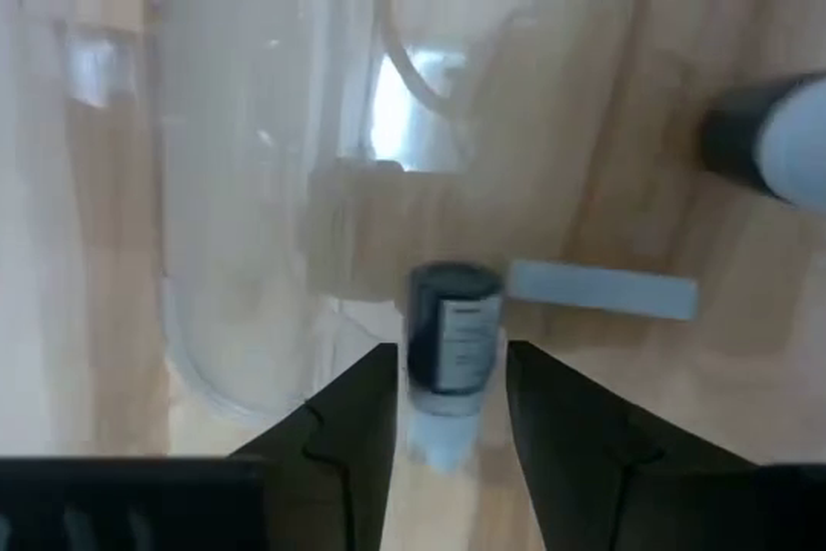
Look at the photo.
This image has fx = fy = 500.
Can you confirm the small bottle at (799, 130) lies to the right of the end effector? Yes or no? yes
need the TCP aimed at the small bottle at (799, 130), camera frame up or down? up
What's the depth of the small bottle at (799, 130) in this frame? No need to be exact. around 7 cm
